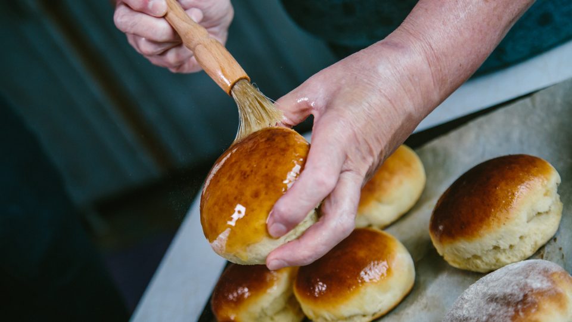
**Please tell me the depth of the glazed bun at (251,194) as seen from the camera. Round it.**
Around 52 cm.

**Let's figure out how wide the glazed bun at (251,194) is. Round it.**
Around 9 cm.

